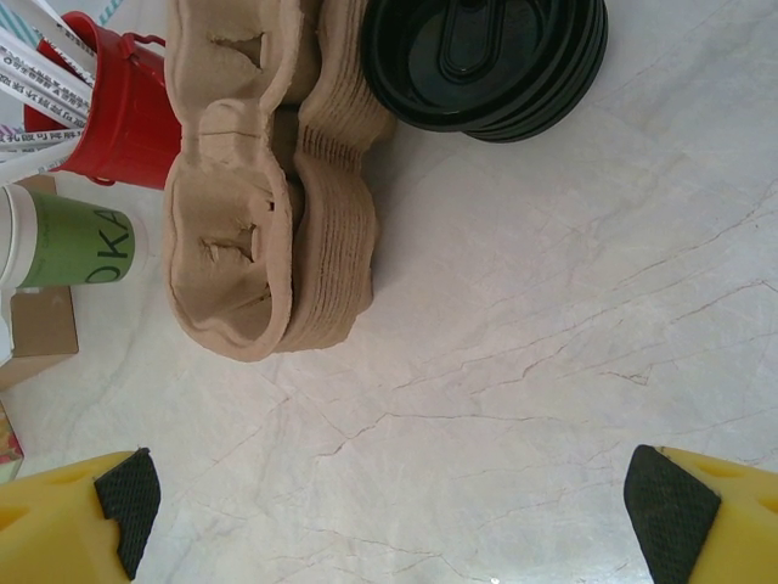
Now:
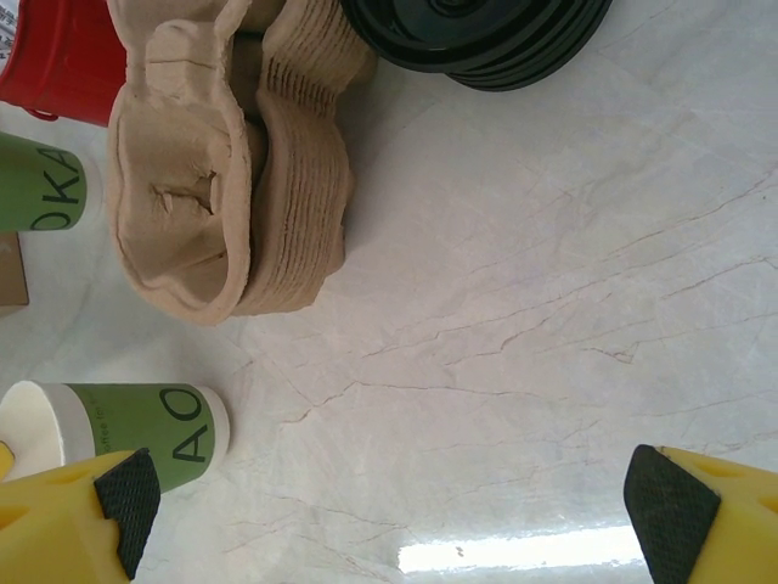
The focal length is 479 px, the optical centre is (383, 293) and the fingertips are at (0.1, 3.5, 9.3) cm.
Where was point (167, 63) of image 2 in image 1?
[217, 135]
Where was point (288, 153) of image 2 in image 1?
[323, 206]
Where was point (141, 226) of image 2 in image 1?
[191, 275]
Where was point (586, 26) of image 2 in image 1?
[581, 83]
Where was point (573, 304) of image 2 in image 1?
[587, 331]
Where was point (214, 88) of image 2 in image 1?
[259, 154]
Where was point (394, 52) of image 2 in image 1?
[414, 117]
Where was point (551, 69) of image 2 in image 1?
[553, 122]
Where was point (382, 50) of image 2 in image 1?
[402, 115]
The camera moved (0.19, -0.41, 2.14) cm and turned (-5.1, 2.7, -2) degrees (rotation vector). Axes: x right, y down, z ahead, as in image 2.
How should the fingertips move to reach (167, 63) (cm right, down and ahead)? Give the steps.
In image 1: (217, 135)
Lens distortion: small
Without the rotation = (217, 135) rotated by (5.1, -2.7, 2) degrees = (192, 76)
Shift in x = 192 - 167 = 25 px
Pixels from centre = 192 - 383 = -191 px
Depth = (focal length × move right - pixels from centre × move ahead) / shift = (479 × 0.19 - (-191) × 2.14) / 25 = (91.01 - (-408.74)) / 25 = 499.75 / 25 = 20.0 cm
Right of the camera = (x - centre x) × depth / focal length = (167 - 383) × 20.0 / 479 = -9.0 cm
Down from the camera = (y - centre y) × depth / focal length = (63 - 293) × 20.0 / 479 = -9.6 cm
From the fingertips = (right, down, depth) - fingertips = (-9.0, -9.6, 20.0) - (0.1, 3.5, 9.3) = (-9.1, -13.1, 10.7) cm
Would closing now pinch that exact spot? no
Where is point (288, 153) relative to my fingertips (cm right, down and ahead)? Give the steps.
In image 1: (323, 206)
Lens distortion: small
Without the rotation = (323, 206) rotated by (5.1, -2.7, 2) degrees = (302, 158)
Shift in x = 302 - 288 = 14 px
Pixels from centre = 302 - 383 = -81 px
Depth = (focal length × move right - pixels from centre × move ahead) / shift = (479 × 0.19 - (-81) × 2.14) / 14 = (91.01 - (-173.34)) / 14 = 264.35 / 14 = 18.9 cm
Right of the camera = (x - centre x) × depth / focal length = (288 - 383) × 18.9 / 479 = -3.7 cm
Down from the camera = (y - centre y) × depth / focal length = (153 - 293) × 18.9 / 479 = -5.5 cm
From the fingertips = (right, down, depth) - fingertips = (-3.7, -5.5, 18.9) - (0.1, 3.5, 9.3) = (-3.8, -9.0, 9.6) cm
Would closing now pinch that exact spot? no
